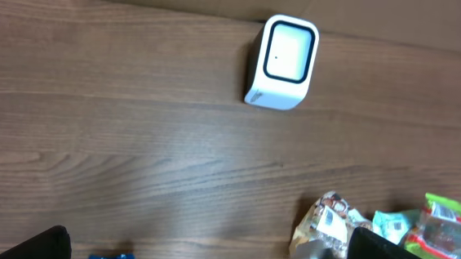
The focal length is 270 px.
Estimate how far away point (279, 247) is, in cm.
42.3
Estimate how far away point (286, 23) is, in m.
0.39
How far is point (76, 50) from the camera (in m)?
0.41
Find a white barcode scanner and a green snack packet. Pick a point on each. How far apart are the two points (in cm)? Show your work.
White barcode scanner: at (282, 51), depth ≈ 39.4 cm
Green snack packet: at (442, 229), depth ≈ 39.5 cm
Difference across the image ≈ 35.9 cm
Depth difference = 39.5 - 39.4 = 0.1 cm
Distance = √(difference across the image² + depth difference²) = √(35.9² + 0.1²) = 35.9 cm
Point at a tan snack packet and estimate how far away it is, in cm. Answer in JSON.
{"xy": [325, 225], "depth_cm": 39.6}
